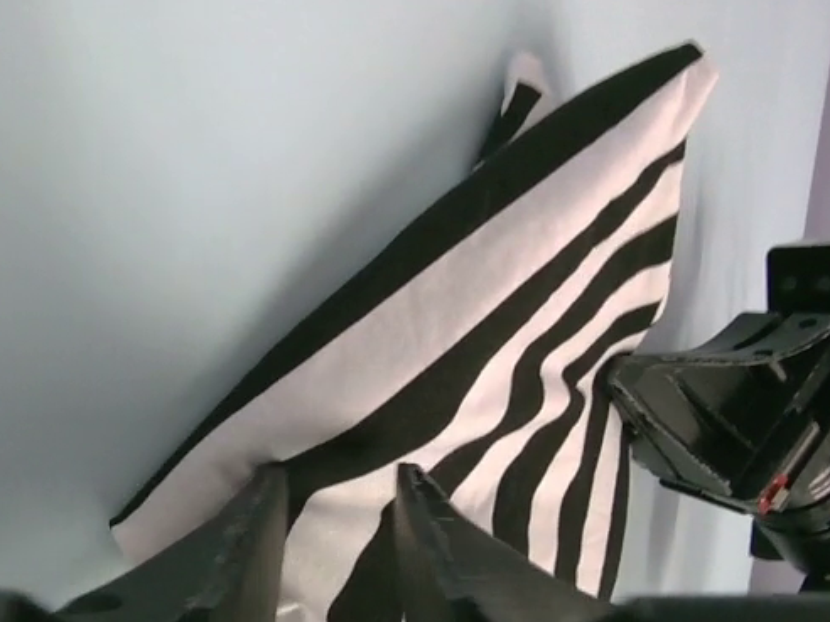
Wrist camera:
The off-center distance of the striped cloth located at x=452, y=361 from the gripper centerline is 0.03m right.
Relative to the camera, the striped cloth sits at a depth of 0.17m.
